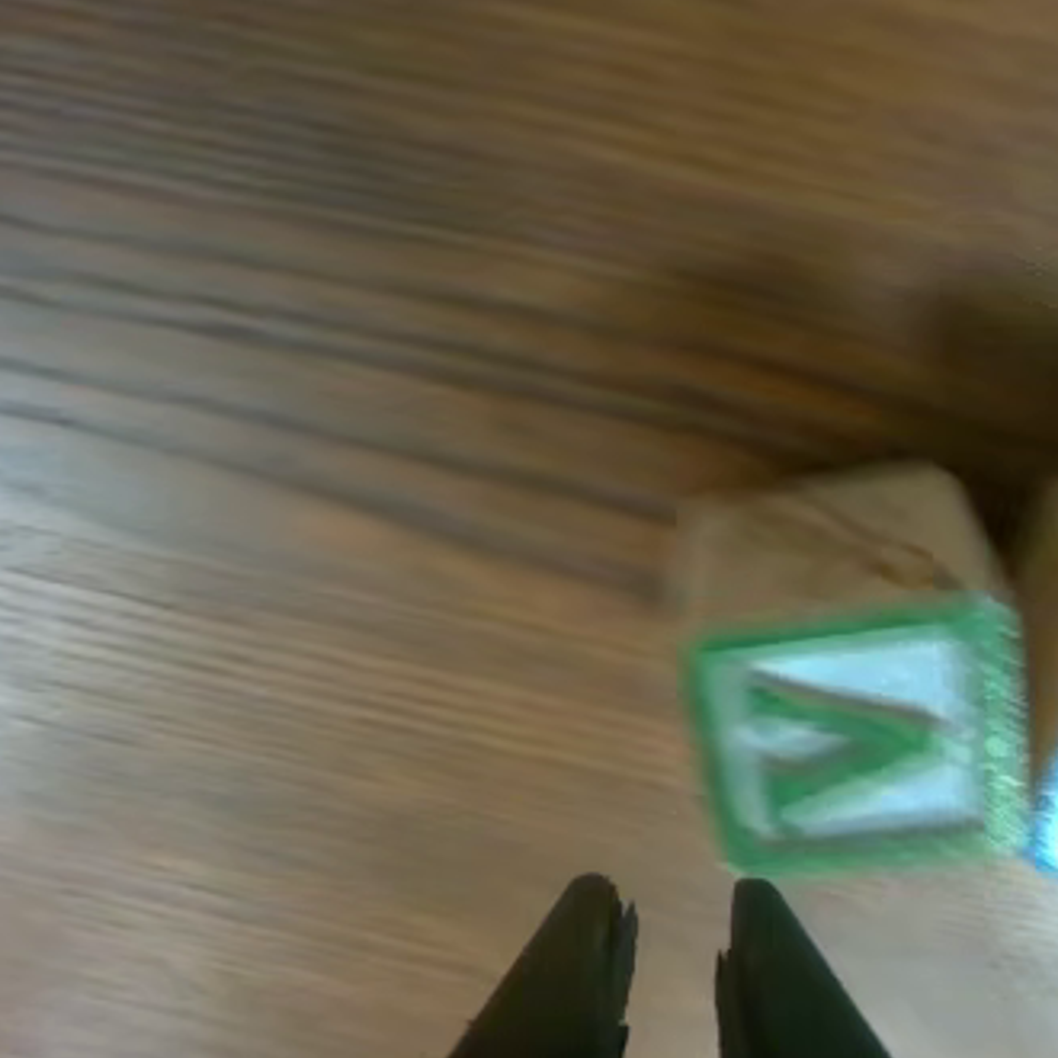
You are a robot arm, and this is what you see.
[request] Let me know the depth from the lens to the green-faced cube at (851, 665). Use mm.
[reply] The camera is 91 mm from the green-faced cube at (851, 665).
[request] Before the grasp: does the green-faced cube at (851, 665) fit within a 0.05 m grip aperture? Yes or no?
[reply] Yes
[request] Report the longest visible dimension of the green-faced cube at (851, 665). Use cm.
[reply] It's about 4.0 cm long.
